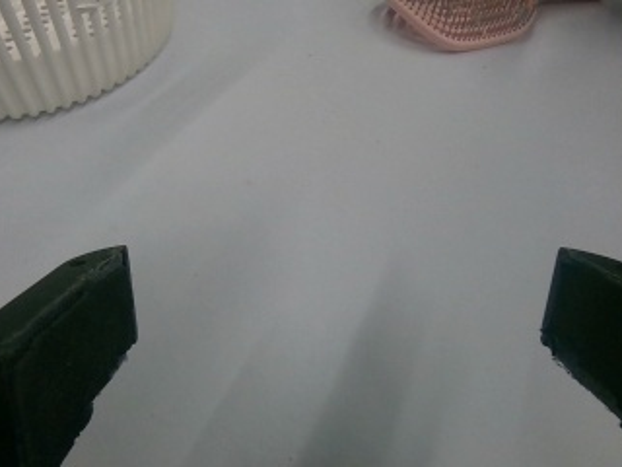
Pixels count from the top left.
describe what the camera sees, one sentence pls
A gripper's two dark jaws are open over a plain whitish surface, with part of a white slatted basket at the upper left and a pink bristled brush at the top right.
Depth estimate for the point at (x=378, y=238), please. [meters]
Approximately 0.182 m
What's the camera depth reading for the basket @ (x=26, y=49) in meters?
Approximately 0.166 m
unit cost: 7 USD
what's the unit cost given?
7 USD
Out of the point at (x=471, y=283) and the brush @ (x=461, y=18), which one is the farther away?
The brush @ (x=461, y=18)
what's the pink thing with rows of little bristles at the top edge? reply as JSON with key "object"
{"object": "brush"}
